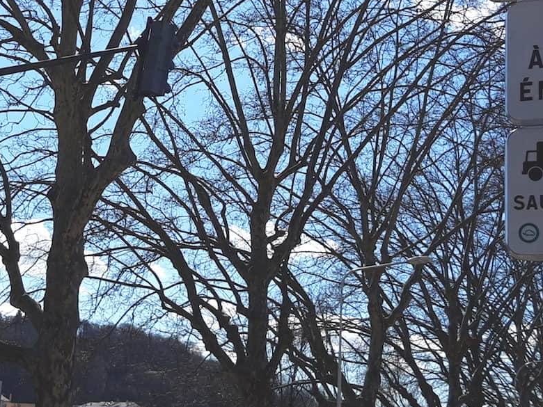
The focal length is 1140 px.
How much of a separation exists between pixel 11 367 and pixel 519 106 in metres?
24.4

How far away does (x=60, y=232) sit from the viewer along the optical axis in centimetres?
2114

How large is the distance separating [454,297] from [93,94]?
2844 cm

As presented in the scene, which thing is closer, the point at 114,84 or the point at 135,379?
the point at 114,84

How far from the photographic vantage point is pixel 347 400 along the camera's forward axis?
139 feet

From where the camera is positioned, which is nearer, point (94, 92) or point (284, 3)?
point (94, 92)

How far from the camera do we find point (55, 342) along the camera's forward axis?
21.1 m

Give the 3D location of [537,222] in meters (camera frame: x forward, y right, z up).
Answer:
(2.71, 0.62, -0.04)

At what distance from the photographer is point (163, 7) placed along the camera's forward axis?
22.6 m

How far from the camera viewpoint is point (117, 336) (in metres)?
33.2

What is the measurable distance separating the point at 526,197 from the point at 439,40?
26.6 m

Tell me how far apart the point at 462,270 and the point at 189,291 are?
1688cm

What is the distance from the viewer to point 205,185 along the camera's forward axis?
32.7 metres

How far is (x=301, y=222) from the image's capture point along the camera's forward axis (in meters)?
33.4

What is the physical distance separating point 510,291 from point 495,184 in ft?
34.8

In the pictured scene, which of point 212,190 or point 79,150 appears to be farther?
point 212,190

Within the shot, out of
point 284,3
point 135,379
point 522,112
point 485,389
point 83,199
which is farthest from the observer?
point 485,389

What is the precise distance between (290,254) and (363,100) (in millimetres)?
5152

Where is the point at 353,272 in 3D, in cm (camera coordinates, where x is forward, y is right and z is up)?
(3874, 277, -231)

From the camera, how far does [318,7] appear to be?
106 feet

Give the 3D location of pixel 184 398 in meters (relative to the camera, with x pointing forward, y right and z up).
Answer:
(44.89, -3.39, -7.58)

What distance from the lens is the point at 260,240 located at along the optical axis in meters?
32.4

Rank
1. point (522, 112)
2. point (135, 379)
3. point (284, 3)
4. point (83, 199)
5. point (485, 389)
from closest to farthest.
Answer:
point (522, 112), point (83, 199), point (284, 3), point (135, 379), point (485, 389)
